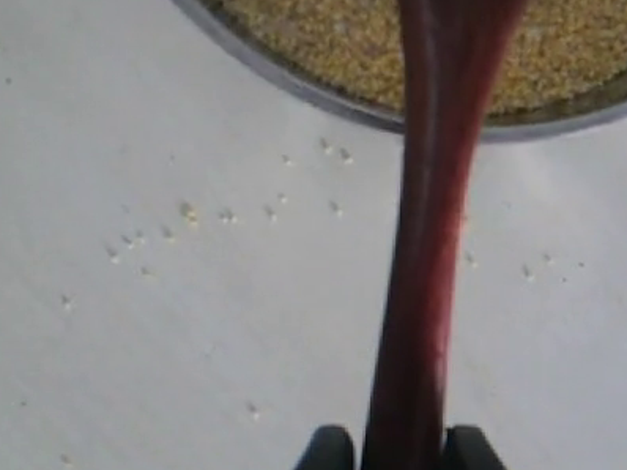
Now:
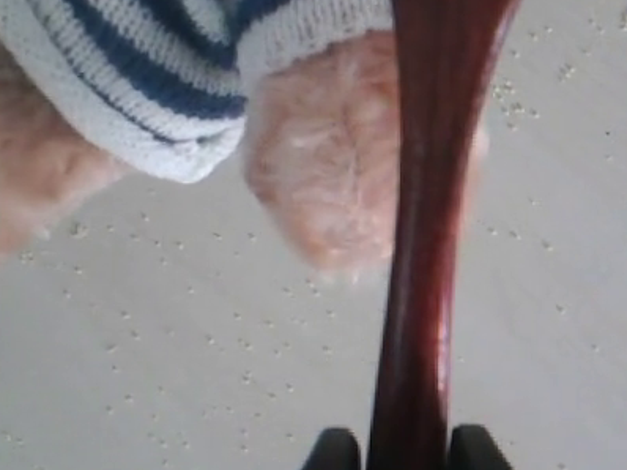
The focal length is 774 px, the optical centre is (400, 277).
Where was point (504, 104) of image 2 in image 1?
out of view
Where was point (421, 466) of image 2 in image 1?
on the gripper
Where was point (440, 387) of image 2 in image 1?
moved
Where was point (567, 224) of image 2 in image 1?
out of view
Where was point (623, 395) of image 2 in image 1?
out of view
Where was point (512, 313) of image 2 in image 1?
out of view
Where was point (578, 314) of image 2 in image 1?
out of view
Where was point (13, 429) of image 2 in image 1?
out of view
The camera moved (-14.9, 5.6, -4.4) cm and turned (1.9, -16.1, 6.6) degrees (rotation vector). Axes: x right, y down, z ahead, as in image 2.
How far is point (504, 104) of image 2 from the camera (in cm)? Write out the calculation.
In image 1: out of view, so can't triangulate
Depth ≈ 27.5 cm
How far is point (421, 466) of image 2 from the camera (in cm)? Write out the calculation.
In image 1: it moves with the camera, so can't triangulate
Depth ≈ 10.3 cm
